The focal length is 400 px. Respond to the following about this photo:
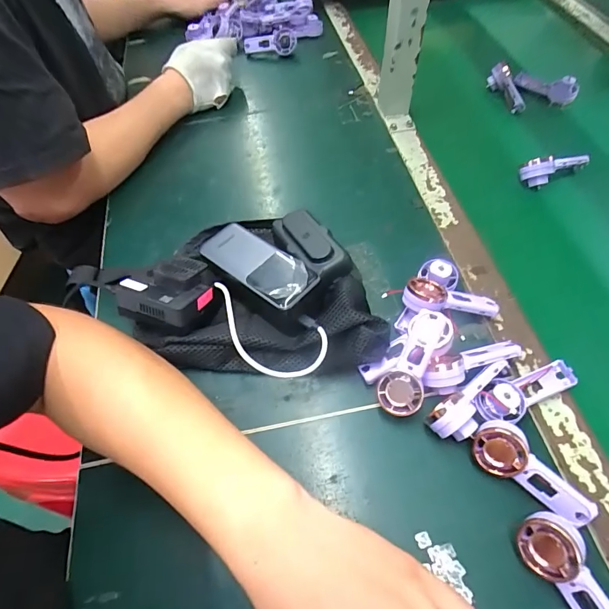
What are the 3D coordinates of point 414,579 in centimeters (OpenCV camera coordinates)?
(6.6, 16.4, 23.7)

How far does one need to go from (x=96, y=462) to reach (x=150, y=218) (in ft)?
0.954

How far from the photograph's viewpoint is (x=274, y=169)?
21.41 inches

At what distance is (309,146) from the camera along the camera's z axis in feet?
1.854

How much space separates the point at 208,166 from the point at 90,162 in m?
0.147

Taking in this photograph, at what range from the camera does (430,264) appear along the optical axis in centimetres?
41.5

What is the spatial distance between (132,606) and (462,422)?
29.0 cm

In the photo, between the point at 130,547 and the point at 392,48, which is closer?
the point at 130,547

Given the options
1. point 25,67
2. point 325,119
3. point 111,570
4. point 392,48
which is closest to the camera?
point 111,570

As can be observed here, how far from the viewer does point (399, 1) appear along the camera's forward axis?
501 mm

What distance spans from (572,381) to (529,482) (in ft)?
0.348

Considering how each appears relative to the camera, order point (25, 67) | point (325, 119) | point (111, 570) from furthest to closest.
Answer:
point (325, 119) > point (25, 67) > point (111, 570)

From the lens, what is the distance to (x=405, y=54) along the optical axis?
0.537 meters

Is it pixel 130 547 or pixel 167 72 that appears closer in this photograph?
pixel 130 547

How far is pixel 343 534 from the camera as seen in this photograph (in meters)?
0.244

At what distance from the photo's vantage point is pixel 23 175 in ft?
1.364

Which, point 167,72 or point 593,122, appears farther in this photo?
point 593,122

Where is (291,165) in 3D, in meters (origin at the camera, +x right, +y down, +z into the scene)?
(-0.017, -0.190, 0.545)

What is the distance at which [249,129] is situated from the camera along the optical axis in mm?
593

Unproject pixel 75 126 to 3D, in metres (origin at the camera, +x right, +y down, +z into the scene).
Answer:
(-0.254, -0.198, 0.441)

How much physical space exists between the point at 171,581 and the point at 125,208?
1.365 ft

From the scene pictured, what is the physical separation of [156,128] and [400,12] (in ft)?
1.186

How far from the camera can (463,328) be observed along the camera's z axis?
405 mm
